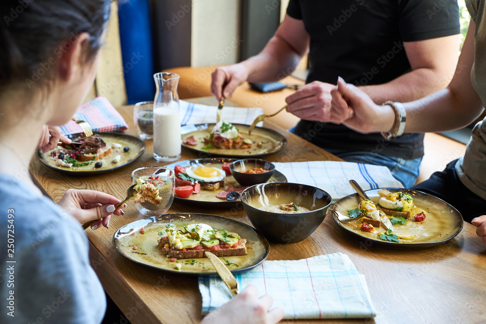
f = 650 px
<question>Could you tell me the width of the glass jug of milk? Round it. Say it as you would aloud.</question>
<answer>six centimetres</answer>
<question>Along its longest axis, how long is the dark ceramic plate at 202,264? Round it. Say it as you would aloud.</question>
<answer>twenty-seven centimetres</answer>
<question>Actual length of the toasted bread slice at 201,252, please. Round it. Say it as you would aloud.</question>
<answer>thirteen centimetres</answer>
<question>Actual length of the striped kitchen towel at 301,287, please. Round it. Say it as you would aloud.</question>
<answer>twenty-seven centimetres</answer>
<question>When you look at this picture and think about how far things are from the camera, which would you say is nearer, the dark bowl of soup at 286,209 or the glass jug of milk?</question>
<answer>the dark bowl of soup</answer>
